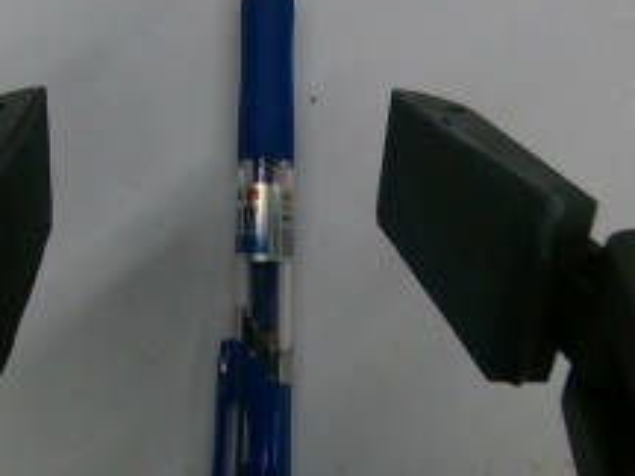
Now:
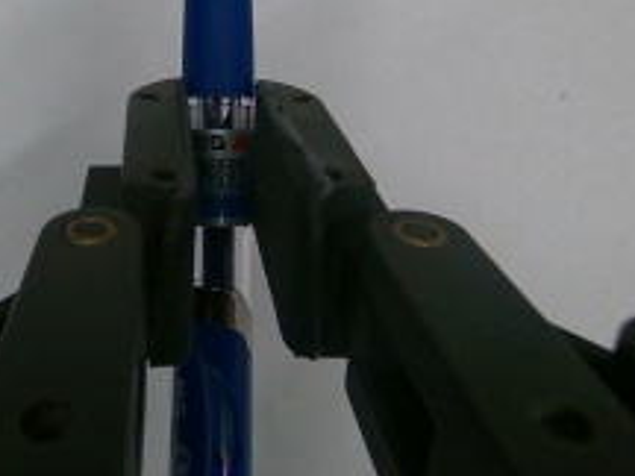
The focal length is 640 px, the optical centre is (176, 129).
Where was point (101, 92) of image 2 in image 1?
[208, 16]
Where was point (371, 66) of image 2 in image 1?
[502, 1]
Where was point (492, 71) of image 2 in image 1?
out of view
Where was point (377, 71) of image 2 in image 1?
[509, 7]
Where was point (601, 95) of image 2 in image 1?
out of view
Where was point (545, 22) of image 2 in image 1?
out of view
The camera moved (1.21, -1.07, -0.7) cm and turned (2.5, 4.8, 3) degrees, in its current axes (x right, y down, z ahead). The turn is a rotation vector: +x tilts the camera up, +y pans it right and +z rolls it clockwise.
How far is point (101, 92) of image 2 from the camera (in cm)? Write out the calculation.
In image 1: (208, 16)
Lens distortion: small
With the camera's turn undone = (208, 16) rotated by (-2.5, -4.8, -3) degrees = (149, 45)
Parallax in x = 149 - 101 = 48 px
Pixels from centre = 149 - 176 = -27 px
Depth = (focal length * move right - pixels from centre * move ahead) / parallax = (640 * 1.21 - (-27) * (-0.7)) / 48 = (774.4 - 18.9) / 48 = 755.5 / 48 = 15.7 cm
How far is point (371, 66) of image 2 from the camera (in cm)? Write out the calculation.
In image 1: (502, 1)
Lens distortion: small
With the camera's turn undone = (502, 1) rotated by (-2.5, -4.8, -3) degrees = (429, 19)
Parallax in x = 429 - 371 = 58 px
Pixels from centre = 429 - 176 = 253 px
Depth = (focal length * move right - pixels from centre * move ahead) / parallax = (640 * 1.21 - 253 * (-0.7)) / 58 = (774.4 - (-177.1)) / 58 = 951.5 / 58 = 16.4 cm
